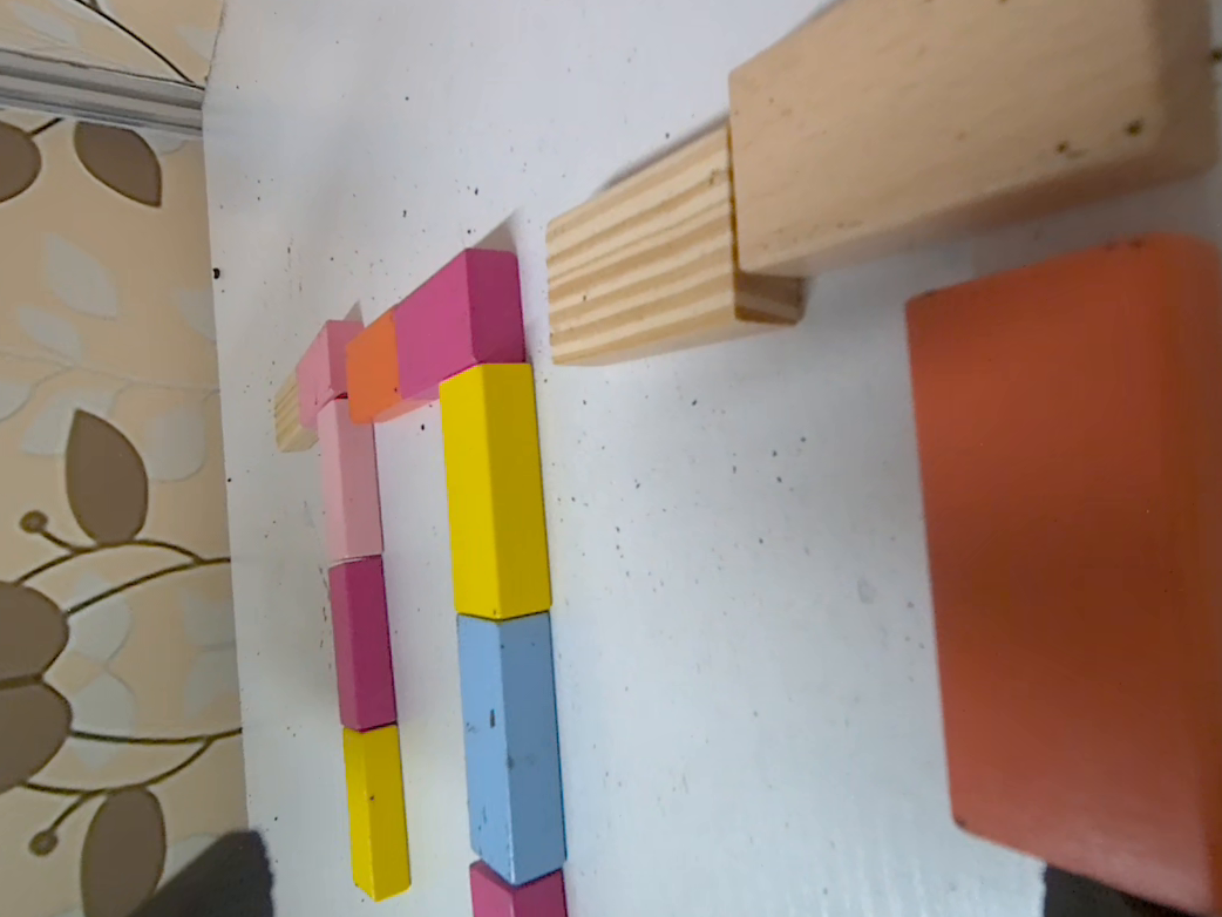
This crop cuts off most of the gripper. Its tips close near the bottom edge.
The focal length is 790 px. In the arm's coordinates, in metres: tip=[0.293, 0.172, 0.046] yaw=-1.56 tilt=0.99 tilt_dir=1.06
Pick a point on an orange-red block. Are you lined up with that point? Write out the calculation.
Orange-red block: at (1093, 571)
Going straight down, the gripper lands at: (877, 785)
Offset right in the picture ≈ 0.037 m
Offset up in the picture ≈ 0.039 m
Picture right, in the arm's axes = (cos(yaw), sin(yaw)) = (cos(-1.56), sin(-1.56)) = (0.011, -1.000)
Picture up, in the arm's axes = (-sin(yaw), cos(yaw)) = (1.000, 0.011)
Move = offset right · picture right + offset up · picture up = 0.037 · (0.011, -1.000) + 0.039 · (1.000, 0.011) = (0.039, -0.037) m
New position = tip + move = (0.293, 0.172) + (0.039, -0.037) = (0.332, 0.135) m
Length of the move = √(0.039² + (-0.037)²) = 0.054 m
Lined up (within 0.02 m)? 0.054 ≥ 0.02, so no
